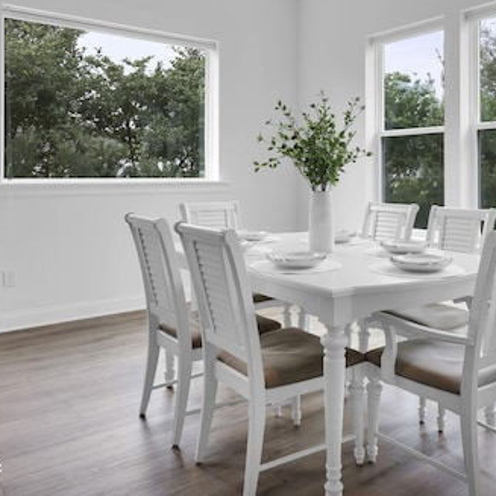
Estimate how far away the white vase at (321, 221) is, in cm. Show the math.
Edge pixels: (321, 189), (321, 252)
True size ≈ 29.4 cm
Size in the image = 252 - 189 = 63 px
Focal length ≈ 580 px
Depth = focal length · true size / size in the image = 580 · 29.4 / 63 = 270.7 cm
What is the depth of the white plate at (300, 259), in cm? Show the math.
Edge pixels: (267, 256), (326, 256)
True size ≈ 22.8 cm
Size in the image = 326 - 267 = 59 px
Depth = focal length · true size / size in the image = 580 · 22.8 / 59 = 224.1 cm
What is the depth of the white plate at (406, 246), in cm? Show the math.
Edge pixels: (380, 244), (427, 246)
True size ≈ 21.6 cm
Size in the image = √((427 - 380)² + (246 - 244)²) = 47 px
Depth = focal length · true size / size in the image = 580 · 21.6 / 47 = 266.6 cm
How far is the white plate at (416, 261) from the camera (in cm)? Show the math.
Edge pixels: (390, 260), (451, 260)
True size ≈ 23.3 cm
Size in the image = 451 - 390 = 61 px
Depth = focal length · true size / size in the image = 580 · 23.3 / 61 = 221.5 cm
